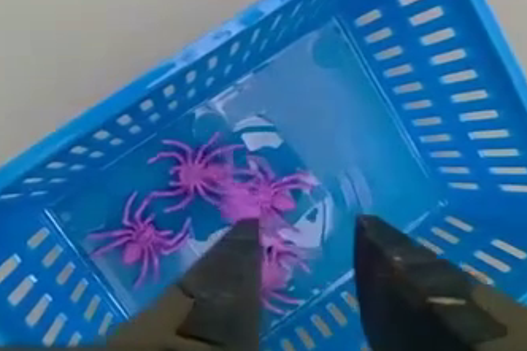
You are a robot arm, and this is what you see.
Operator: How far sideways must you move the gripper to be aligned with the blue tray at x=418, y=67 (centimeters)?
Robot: 4 to the right
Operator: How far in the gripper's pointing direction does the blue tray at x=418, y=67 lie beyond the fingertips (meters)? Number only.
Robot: 0.07
